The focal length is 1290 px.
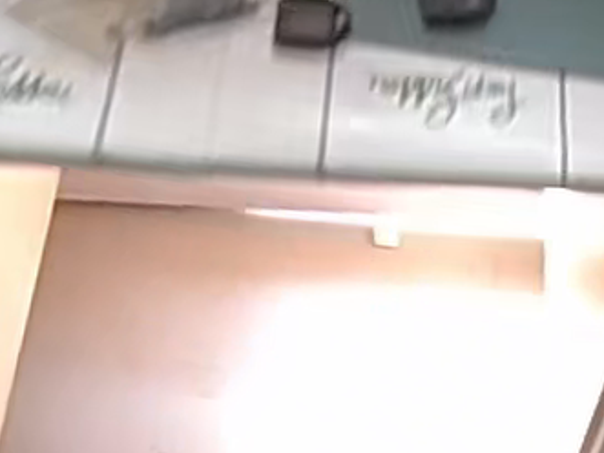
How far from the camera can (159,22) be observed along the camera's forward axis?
26.54 inches

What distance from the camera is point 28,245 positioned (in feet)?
4.03

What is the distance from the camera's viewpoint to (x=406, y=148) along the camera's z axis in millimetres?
636

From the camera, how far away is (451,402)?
132.2 centimetres

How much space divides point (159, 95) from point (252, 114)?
0.164 feet

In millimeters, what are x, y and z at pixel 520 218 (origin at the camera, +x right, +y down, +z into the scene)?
(233, -9, 1369)

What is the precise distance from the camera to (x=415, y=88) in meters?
0.65

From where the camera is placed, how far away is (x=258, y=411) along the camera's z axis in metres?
1.33

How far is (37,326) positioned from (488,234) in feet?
1.58

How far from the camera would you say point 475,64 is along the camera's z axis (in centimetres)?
65.6

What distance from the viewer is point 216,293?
4.554ft

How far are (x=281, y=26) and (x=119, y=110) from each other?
0.10 meters

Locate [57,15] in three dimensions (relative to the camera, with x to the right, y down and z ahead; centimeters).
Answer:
(-13.0, -11.2, 68.1)

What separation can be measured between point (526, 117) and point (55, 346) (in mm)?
807

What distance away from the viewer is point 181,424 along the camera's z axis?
1.33 metres

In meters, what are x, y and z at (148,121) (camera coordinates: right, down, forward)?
(-0.077, -0.053, 0.650)
